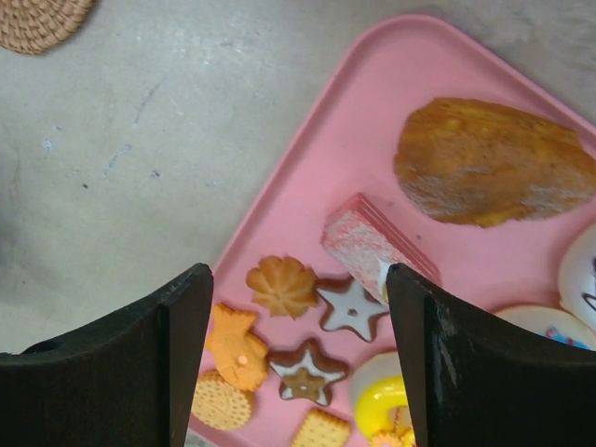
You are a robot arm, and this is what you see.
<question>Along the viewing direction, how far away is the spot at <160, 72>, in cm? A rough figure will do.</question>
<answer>22 centimetres.</answer>
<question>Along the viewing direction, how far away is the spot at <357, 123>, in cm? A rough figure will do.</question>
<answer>21 centimetres.</answer>
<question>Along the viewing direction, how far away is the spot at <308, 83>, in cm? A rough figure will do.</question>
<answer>21 centimetres.</answer>
